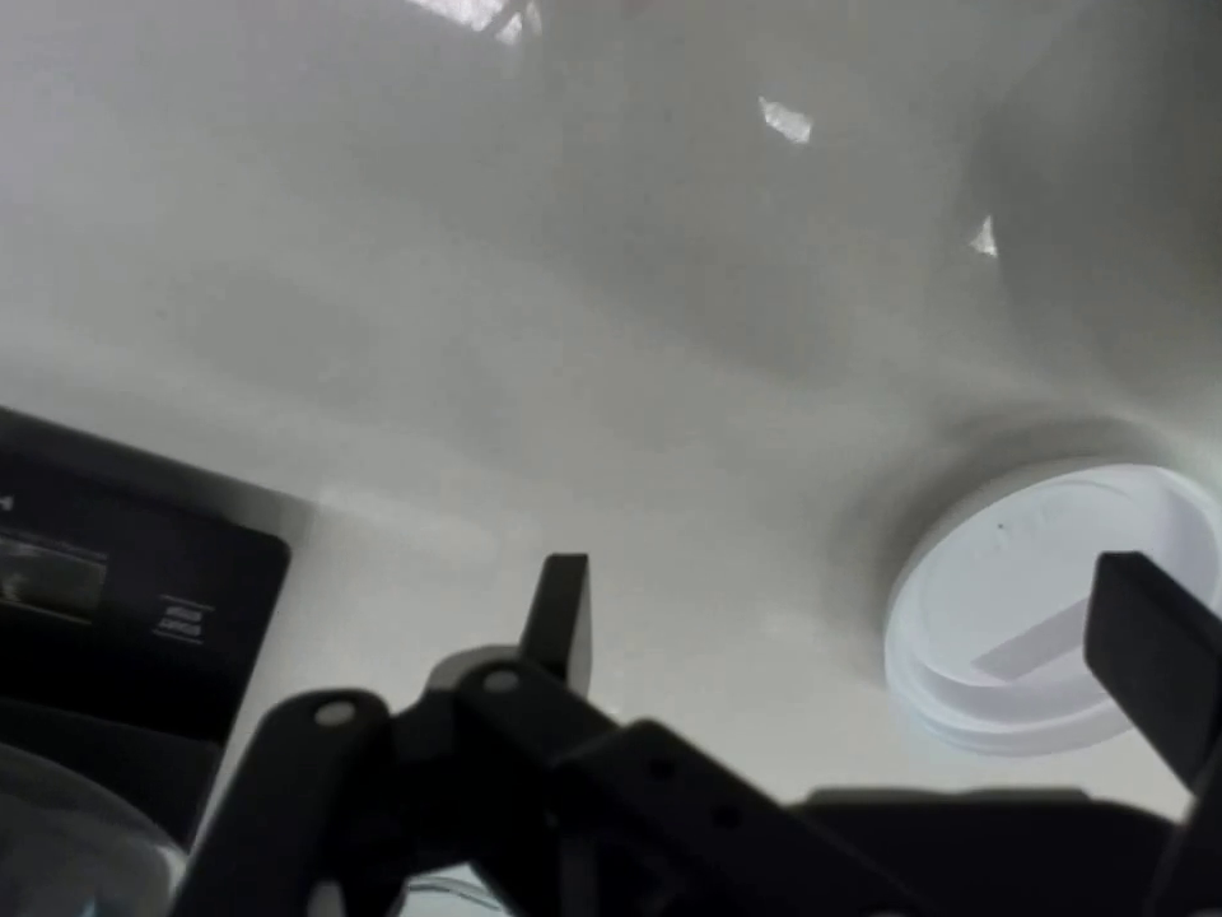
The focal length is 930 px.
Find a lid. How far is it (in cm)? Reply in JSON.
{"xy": [989, 676], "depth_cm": 25.3}
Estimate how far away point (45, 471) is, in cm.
18.3
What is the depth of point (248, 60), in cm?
16.2
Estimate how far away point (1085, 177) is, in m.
0.185
